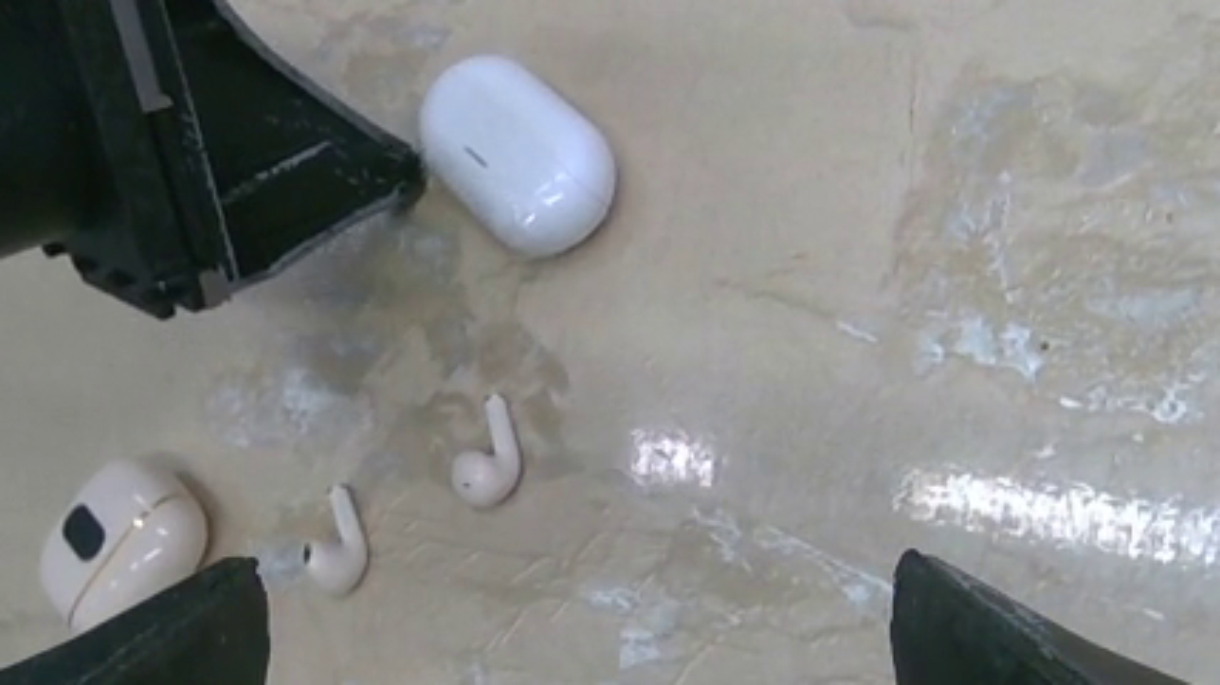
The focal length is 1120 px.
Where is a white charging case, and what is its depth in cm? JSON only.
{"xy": [510, 146], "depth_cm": 30.1}
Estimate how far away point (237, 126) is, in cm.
27.8
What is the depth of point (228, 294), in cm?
26.0
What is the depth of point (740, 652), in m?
0.27
